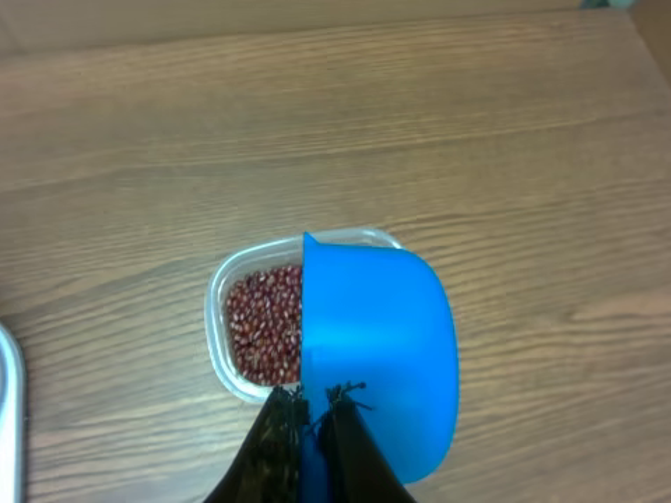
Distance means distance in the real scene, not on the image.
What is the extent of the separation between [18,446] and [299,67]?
0.428 meters

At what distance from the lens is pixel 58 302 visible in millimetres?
374

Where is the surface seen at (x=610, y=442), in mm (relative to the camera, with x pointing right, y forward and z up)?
(239, 398, -166)

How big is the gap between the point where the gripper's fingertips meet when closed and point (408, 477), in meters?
0.022

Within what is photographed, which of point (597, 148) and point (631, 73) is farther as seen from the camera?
point (631, 73)

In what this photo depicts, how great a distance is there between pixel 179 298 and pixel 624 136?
51.3 centimetres

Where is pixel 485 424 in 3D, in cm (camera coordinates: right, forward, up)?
(12.8, 38.9, -14.7)

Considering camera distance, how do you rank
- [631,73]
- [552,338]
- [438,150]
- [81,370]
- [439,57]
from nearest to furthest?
1. [81,370]
2. [552,338]
3. [438,150]
4. [439,57]
5. [631,73]

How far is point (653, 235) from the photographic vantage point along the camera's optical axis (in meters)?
0.479

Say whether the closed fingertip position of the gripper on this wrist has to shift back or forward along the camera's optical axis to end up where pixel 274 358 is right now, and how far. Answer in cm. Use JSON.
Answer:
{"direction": "forward", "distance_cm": 24.3}

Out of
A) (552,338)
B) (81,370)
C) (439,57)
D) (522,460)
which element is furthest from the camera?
(439,57)

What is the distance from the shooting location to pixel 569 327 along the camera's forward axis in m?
0.430

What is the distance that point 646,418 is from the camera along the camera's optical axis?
0.410 metres

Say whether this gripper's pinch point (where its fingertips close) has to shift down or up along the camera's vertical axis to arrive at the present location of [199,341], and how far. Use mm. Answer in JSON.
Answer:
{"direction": "down", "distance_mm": 42}

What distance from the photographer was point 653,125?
53.3 cm

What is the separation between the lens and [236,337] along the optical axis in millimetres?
342

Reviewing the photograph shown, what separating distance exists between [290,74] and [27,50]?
0.269 metres

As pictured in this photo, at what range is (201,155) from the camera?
0.439 metres

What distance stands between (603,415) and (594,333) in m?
0.074

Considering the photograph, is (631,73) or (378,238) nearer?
(378,238)

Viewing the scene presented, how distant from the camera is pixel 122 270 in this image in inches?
15.37

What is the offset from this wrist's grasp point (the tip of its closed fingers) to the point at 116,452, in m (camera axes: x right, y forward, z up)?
(-0.166, 0.248, -0.120)

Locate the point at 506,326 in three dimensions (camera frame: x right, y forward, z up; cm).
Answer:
(15.8, 42.2, -6.9)

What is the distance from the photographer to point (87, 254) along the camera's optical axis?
391mm

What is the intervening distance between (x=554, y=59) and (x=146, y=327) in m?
0.545

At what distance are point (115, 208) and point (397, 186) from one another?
0.886 ft

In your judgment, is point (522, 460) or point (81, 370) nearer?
point (81, 370)
